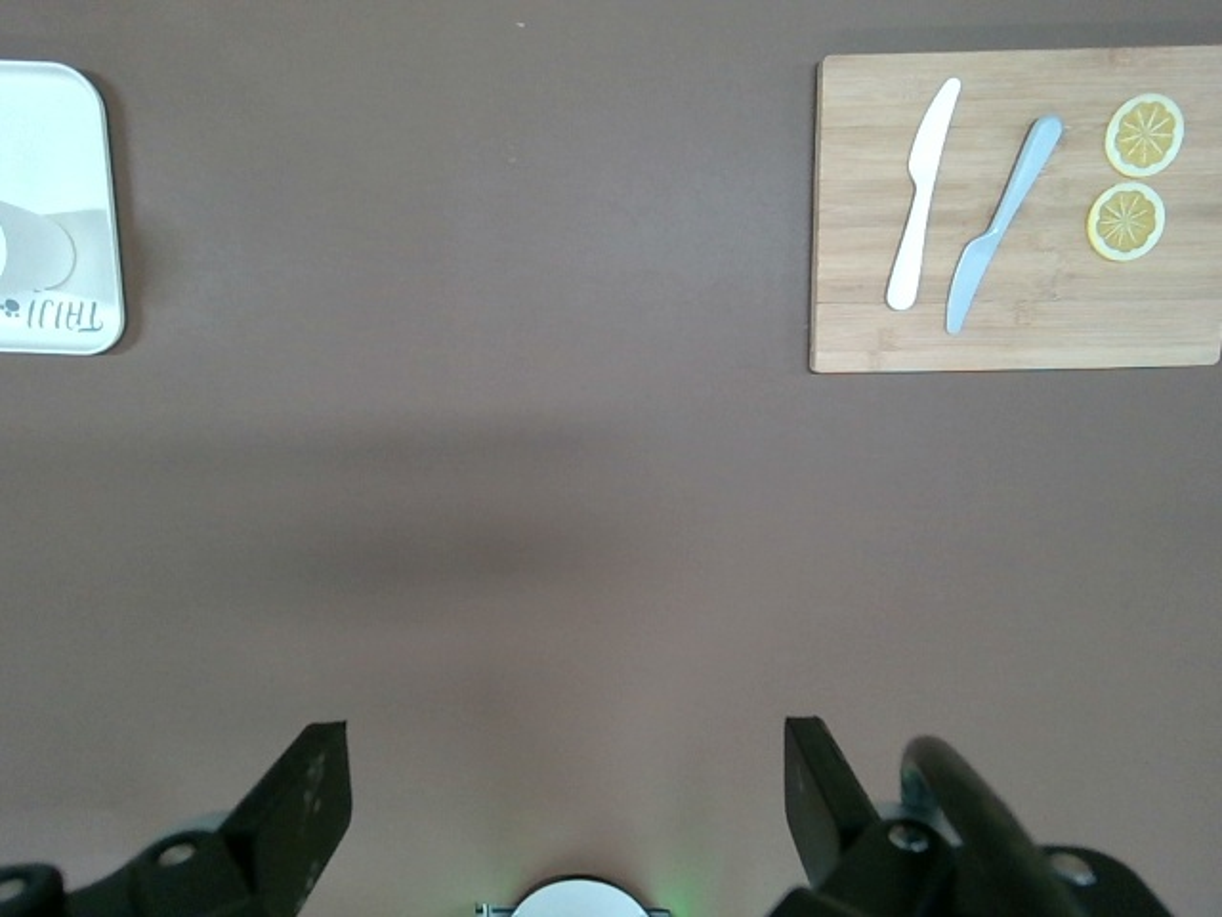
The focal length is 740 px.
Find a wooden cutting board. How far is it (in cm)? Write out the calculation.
Pixel: (1054, 306)
Edges: (1014, 53), (1019, 368)
Size in the image = sqrt((1019 - 1014)**2 + (368 - 53)**2) = 315 px
True size ~ 24.0 cm
Distance from the camera = focal length * true size / size in the image = 740 * 24.0 / 315 = 56.4 cm
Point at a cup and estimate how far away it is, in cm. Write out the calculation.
Pixel: (35, 247)
Edges: (38, 214), (38, 289)
Size in the image = 289 - 214 = 75 px
True size ~ 5.8 cm
Distance from the camera = focal length * true size / size in the image = 740 * 5.8 / 75 = 57.2 cm
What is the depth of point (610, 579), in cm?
64.8
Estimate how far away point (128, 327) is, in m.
0.605
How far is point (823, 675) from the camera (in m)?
0.665
